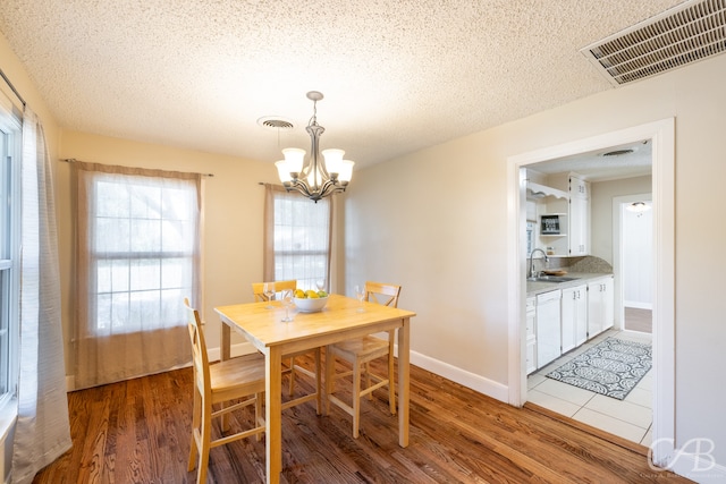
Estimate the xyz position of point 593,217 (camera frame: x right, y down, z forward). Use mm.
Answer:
(3707, -401, 5074)

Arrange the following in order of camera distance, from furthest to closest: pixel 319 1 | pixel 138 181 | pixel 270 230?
pixel 270 230
pixel 138 181
pixel 319 1

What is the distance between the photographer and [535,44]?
1.65m

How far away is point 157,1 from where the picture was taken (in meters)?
1.35

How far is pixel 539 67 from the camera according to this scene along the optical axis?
6.13 feet

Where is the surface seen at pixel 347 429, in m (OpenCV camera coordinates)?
(-0.11, 1.36, 2.30)

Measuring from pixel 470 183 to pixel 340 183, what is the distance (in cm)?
142

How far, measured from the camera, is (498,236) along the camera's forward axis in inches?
108

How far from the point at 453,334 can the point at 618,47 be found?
248 cm

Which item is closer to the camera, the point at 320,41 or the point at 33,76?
the point at 320,41

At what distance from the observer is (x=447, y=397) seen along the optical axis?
276cm

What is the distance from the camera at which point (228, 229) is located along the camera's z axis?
3.68 meters

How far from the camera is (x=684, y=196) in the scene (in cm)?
182

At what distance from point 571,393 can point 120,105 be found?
4381 mm

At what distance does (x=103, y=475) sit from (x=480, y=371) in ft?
9.11

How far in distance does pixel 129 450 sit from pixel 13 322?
1.06m

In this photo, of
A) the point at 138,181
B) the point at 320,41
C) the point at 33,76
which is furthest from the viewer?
the point at 138,181

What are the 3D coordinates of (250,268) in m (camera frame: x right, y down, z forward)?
(-1.37, 0.32, 3.82)

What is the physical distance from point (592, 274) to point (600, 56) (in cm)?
380

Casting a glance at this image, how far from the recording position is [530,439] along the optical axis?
2.16 metres

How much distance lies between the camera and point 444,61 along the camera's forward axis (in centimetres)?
180

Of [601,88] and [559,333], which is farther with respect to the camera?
[559,333]

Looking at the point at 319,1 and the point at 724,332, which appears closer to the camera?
the point at 319,1
